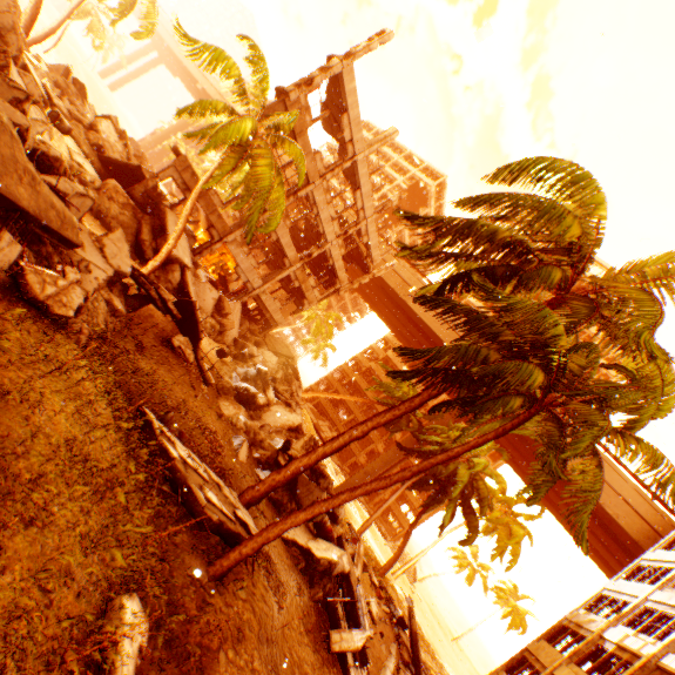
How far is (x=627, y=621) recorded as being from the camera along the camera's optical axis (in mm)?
18637

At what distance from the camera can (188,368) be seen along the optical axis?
533 inches

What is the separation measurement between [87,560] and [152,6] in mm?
32068

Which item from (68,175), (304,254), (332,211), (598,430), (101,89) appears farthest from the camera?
(101,89)

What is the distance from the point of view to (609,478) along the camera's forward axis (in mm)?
28558

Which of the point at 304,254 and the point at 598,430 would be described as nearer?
the point at 598,430

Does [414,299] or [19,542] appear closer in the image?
[19,542]

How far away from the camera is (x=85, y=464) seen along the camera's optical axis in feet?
15.7

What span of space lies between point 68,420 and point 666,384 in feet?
39.3

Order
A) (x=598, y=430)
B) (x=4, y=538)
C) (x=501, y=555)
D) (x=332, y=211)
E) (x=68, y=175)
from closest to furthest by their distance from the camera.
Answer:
(x=4, y=538) → (x=598, y=430) → (x=68, y=175) → (x=332, y=211) → (x=501, y=555)

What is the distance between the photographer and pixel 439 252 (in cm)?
1119

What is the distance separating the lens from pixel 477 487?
26296 millimetres

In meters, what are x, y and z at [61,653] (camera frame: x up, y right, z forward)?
(-2.83, -2.47, 3.20)

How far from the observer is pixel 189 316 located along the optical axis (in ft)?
47.6

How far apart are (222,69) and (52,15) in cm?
8697

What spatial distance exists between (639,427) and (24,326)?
11.6 meters

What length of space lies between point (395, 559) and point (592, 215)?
23485 mm

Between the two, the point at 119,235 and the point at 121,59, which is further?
the point at 121,59

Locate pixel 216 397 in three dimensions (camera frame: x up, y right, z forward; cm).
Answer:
(-243, -491, 1492)

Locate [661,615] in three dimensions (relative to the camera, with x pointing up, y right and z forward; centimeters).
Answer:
(-1273, 1476, 1747)

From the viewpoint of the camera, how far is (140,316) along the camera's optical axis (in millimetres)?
12544

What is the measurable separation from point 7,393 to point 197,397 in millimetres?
8457

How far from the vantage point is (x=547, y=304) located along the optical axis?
9275 mm
